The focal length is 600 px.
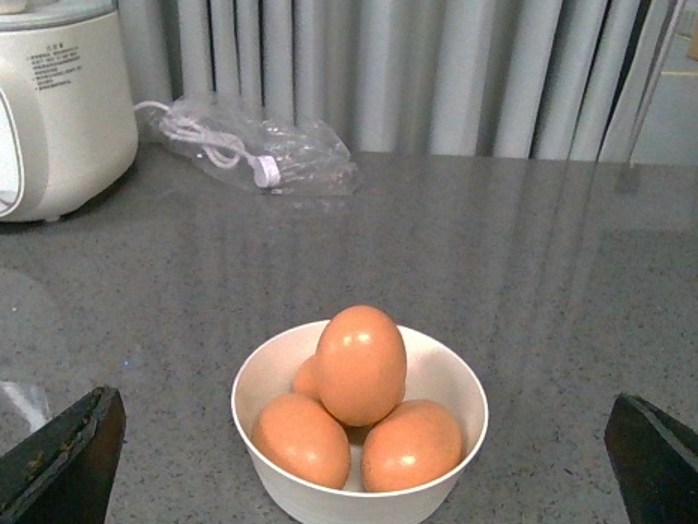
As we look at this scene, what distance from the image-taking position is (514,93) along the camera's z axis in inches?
28.10

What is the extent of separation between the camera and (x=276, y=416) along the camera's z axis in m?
0.274

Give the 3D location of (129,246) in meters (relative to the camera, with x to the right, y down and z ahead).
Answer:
(-0.186, -0.013, 0.495)

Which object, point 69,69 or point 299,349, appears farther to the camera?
point 69,69

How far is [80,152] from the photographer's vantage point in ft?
1.625

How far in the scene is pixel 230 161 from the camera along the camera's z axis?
2.090 feet

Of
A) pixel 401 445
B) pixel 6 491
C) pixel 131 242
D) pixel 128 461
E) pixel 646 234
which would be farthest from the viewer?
pixel 646 234

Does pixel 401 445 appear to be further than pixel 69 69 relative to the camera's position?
No

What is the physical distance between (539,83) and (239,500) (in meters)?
0.591

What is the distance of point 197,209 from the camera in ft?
1.859

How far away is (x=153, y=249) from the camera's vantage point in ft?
1.614

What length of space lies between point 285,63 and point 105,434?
64.4 cm

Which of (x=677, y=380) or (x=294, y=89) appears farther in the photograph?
(x=294, y=89)

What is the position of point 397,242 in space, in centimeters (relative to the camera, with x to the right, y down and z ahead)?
(4.1, -1.7, 52.5)

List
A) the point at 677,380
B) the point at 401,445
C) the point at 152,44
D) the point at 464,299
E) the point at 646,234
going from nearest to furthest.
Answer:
the point at 401,445, the point at 677,380, the point at 464,299, the point at 646,234, the point at 152,44

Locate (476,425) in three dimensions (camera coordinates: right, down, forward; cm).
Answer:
(5.8, 7.5, 27.8)

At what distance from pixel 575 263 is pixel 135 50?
0.519m

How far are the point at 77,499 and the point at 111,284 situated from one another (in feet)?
1.272

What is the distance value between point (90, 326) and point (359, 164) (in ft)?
1.276

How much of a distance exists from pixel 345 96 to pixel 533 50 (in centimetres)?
21.6

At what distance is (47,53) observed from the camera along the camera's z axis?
44.5 cm

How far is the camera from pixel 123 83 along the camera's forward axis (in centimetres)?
56.0

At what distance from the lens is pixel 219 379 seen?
0.353 meters
